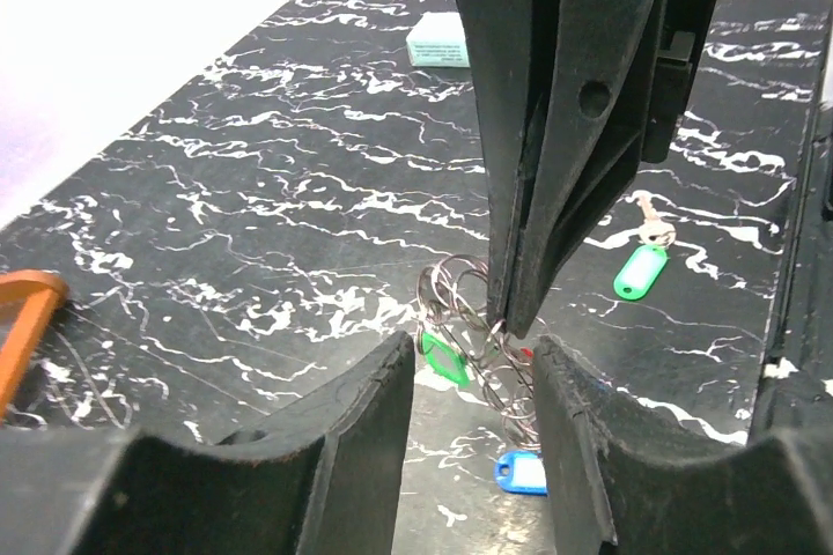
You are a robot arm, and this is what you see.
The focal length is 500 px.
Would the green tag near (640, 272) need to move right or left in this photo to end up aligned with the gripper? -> Left.
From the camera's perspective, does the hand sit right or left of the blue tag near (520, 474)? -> Left.
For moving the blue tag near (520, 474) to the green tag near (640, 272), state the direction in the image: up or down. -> Up.
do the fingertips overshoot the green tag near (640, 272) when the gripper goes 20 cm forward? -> Yep.
